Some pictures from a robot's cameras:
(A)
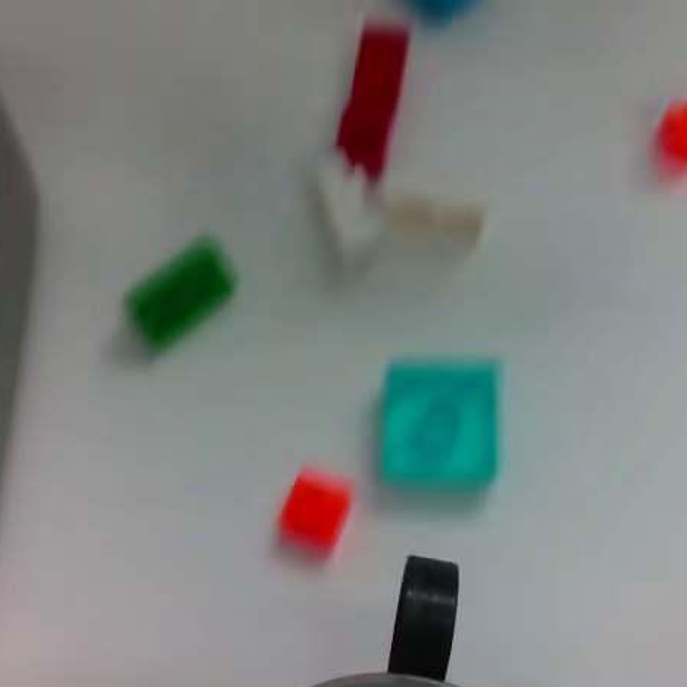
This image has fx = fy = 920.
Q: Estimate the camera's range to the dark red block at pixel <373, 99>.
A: About 31.4 centimeters
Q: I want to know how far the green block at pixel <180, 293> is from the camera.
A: About 28.8 centimeters
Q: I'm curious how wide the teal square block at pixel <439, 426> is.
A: About 3.4 centimeters
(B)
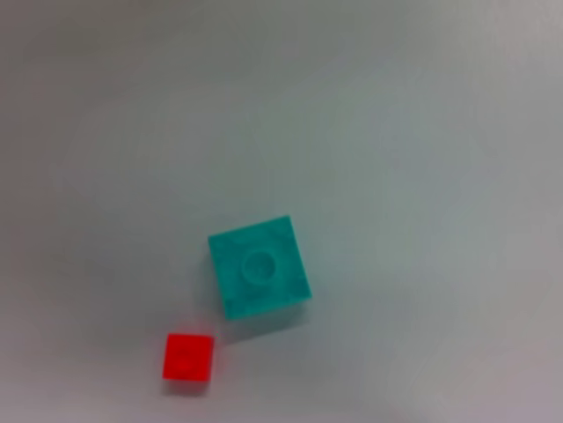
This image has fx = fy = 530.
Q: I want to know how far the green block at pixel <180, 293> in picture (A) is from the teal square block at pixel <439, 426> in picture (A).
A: About 9.1 centimeters
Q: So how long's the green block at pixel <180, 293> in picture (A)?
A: About 3.7 centimeters
